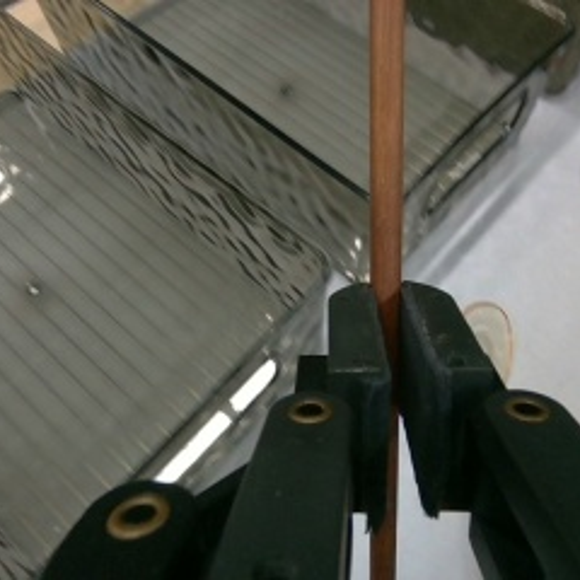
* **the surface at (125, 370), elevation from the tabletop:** 0 cm.
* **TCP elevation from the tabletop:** 14 cm.
